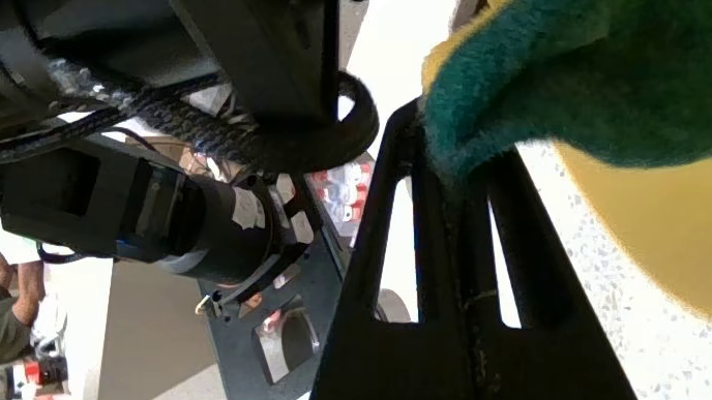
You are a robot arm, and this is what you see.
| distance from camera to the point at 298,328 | 22.4 inches |
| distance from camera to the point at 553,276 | 3.5 inches |
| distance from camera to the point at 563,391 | 3.0 inches |
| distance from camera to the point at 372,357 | 3.2 inches |
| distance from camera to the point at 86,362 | 61.9 inches |
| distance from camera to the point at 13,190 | 16.3 inches |
